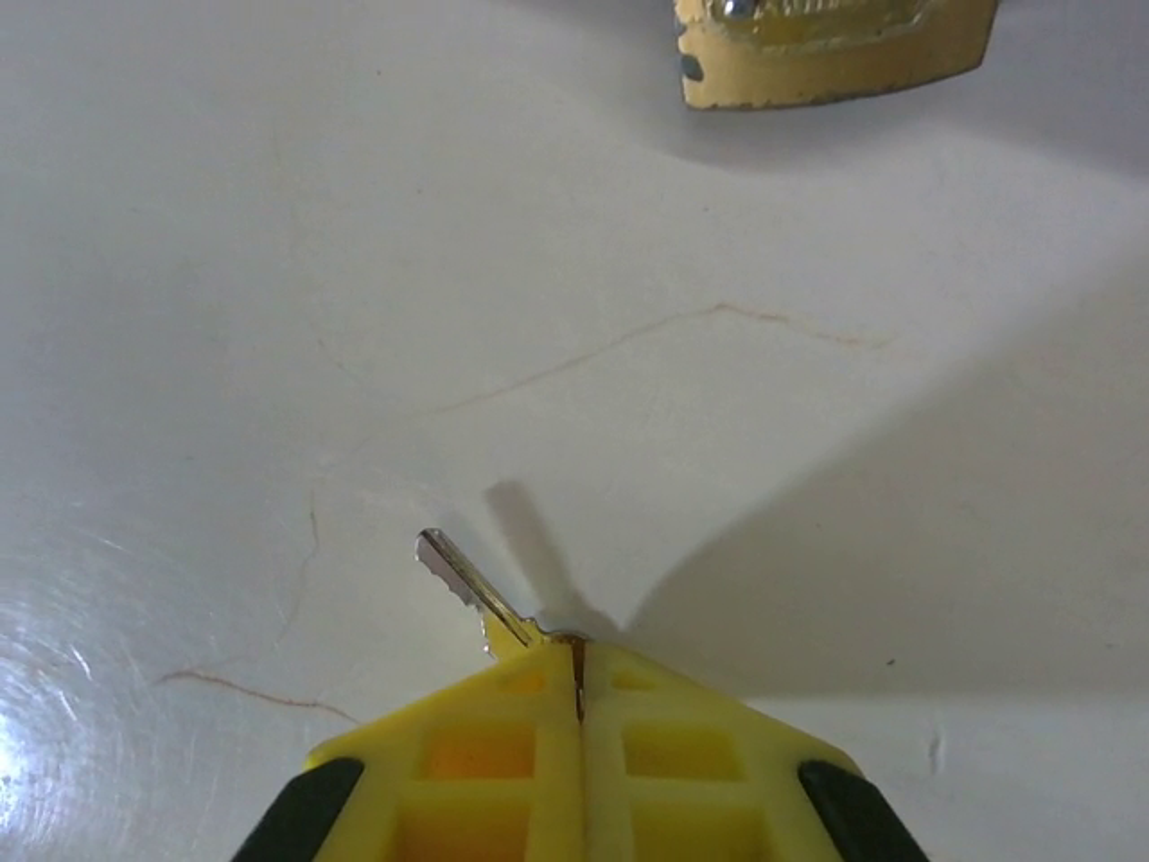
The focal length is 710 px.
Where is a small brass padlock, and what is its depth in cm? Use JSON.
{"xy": [751, 52], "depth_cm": 6.8}
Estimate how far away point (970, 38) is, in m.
0.066
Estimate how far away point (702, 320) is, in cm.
8.6
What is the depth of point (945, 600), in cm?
8.7
